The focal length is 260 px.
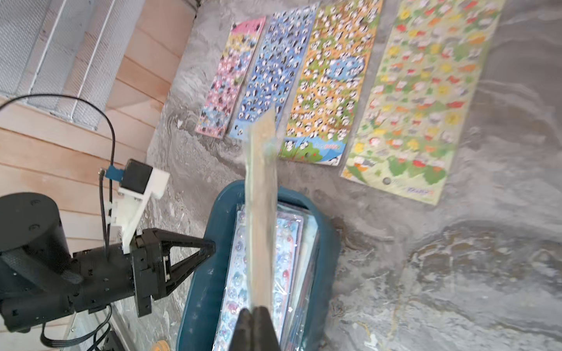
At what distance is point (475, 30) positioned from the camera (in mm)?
276

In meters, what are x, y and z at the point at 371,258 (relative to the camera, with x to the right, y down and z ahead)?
(0.092, 0.080, 0.281)

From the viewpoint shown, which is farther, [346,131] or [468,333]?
[346,131]

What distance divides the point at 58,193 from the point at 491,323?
29.88 inches

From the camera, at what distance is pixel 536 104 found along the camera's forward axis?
0.238 m

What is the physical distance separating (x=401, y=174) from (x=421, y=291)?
10.5cm

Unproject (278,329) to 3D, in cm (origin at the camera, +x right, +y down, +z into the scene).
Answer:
(-0.5, 15.7, 28.7)

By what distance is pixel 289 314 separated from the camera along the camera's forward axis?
0.283m

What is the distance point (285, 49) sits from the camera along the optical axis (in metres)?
0.428

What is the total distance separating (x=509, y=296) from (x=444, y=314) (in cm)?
4.8

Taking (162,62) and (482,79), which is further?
(162,62)

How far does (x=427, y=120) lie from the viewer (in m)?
0.282

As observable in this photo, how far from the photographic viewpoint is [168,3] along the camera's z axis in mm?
620

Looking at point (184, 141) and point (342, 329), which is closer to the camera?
point (342, 329)

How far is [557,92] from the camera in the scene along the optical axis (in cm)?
23.2

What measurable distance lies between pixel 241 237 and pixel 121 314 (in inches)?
15.77

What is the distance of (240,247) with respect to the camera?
13.11 inches
